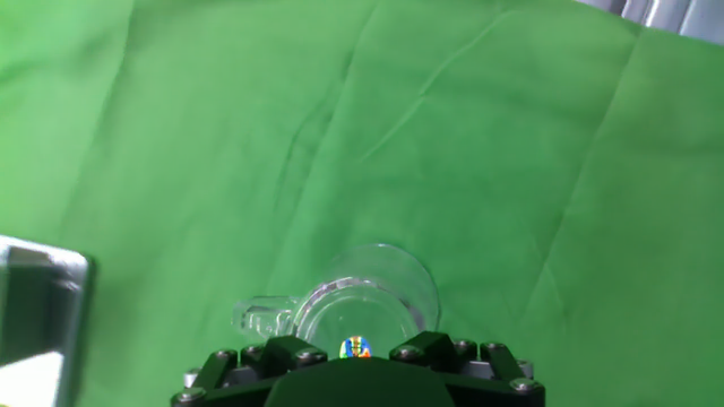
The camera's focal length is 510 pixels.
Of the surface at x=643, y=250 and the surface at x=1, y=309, the surface at x=643, y=250 is lower.
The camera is 0.368 meters above the work surface.
